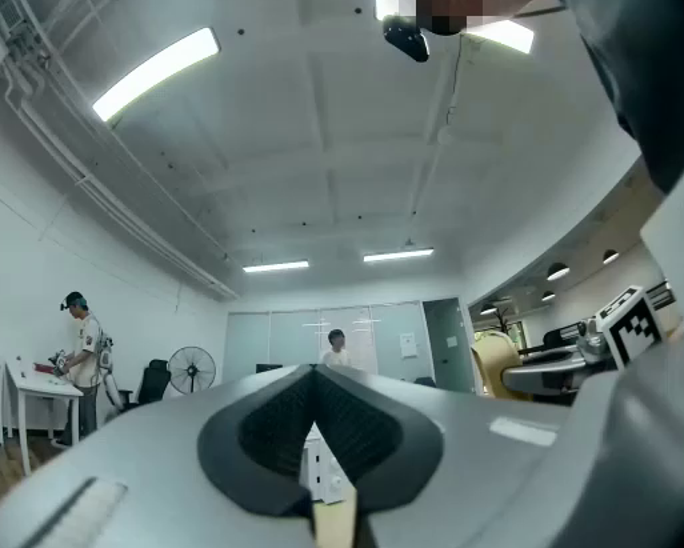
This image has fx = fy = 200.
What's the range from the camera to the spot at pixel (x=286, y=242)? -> 409.8 cm.
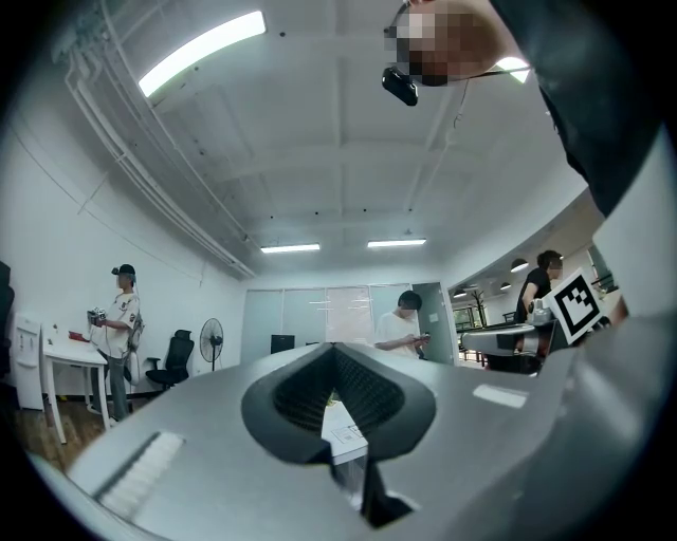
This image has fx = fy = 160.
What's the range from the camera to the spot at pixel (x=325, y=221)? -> 378.3 cm.
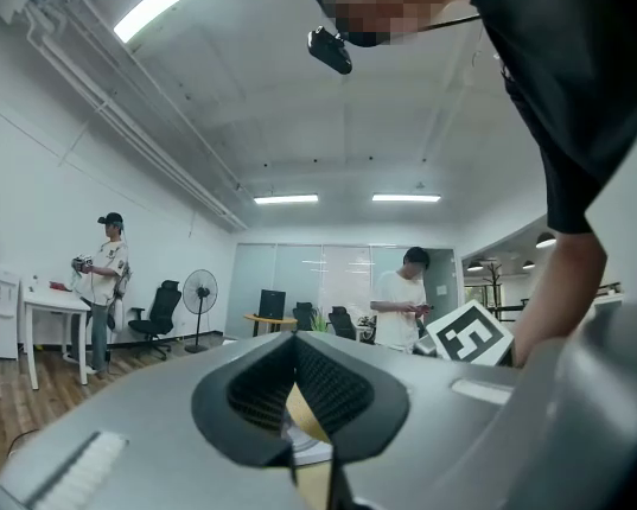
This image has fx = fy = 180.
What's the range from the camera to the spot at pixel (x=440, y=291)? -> 431.8 cm.
